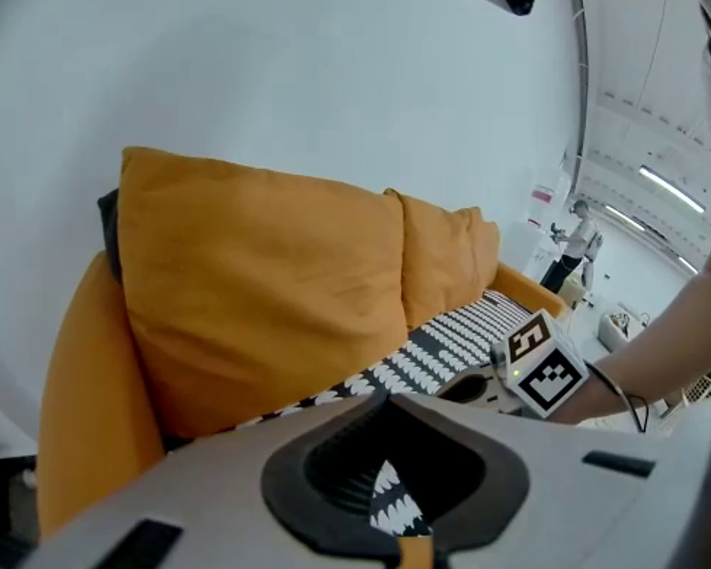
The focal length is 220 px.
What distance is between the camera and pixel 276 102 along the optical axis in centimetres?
34.5

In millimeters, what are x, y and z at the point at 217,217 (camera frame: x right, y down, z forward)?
(-216, -103, 312)

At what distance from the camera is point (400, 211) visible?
52.3 cm

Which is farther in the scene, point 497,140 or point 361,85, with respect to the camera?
point 497,140

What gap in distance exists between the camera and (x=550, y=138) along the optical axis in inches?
47.00

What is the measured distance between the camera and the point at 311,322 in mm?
415

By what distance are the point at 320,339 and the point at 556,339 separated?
1.245ft

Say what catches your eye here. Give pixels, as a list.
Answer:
- plain white wall (288, 53)

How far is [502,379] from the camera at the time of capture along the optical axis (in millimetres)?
187

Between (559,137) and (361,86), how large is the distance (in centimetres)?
231.9

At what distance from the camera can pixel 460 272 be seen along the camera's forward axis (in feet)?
2.369

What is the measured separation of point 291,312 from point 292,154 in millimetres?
326

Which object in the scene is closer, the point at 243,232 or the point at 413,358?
the point at 243,232

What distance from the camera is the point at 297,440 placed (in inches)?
2.87

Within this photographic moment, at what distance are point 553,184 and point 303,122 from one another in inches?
67.26

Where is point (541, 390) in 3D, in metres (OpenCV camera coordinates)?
(0.157, 0.093, 0.136)

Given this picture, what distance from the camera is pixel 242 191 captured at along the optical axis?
0.324 m

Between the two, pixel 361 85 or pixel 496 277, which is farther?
pixel 496 277
